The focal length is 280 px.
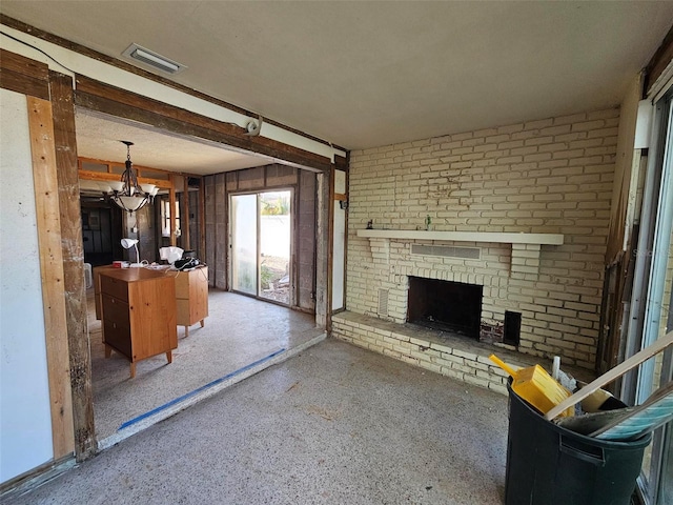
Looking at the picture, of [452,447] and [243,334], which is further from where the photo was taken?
[243,334]

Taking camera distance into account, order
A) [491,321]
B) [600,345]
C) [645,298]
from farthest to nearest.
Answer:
[491,321], [600,345], [645,298]

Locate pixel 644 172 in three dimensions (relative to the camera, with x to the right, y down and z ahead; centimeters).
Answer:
(190, -50, 174)

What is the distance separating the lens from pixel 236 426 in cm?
212

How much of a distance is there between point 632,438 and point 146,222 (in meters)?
9.23

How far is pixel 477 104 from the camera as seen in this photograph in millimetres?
2395

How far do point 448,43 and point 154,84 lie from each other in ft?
6.53

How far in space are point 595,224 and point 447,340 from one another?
174 centimetres

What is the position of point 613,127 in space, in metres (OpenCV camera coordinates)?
(2.35, -1.06, 2.38)

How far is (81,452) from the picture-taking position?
1.77 meters

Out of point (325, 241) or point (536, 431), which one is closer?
point (536, 431)

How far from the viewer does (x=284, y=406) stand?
237 centimetres

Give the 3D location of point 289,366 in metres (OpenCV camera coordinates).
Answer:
(-0.51, 1.24, 3.06)

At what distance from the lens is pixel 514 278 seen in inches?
113

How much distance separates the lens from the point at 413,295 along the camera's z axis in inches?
146

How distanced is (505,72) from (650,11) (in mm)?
664

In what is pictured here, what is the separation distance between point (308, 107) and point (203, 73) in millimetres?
882

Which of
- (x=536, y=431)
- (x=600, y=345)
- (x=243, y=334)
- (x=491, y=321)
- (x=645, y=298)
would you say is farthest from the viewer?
(x=243, y=334)

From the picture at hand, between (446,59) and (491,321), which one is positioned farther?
(491,321)

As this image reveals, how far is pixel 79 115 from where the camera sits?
2.74 m

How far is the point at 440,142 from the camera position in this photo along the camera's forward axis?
323 centimetres

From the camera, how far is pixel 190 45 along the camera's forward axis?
167cm

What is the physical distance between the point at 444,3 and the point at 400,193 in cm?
233
